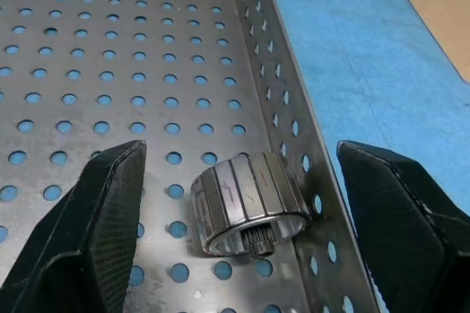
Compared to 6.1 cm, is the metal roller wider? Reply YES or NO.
NO
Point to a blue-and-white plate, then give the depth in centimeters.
This photo doesn't show any blue-and-white plate.
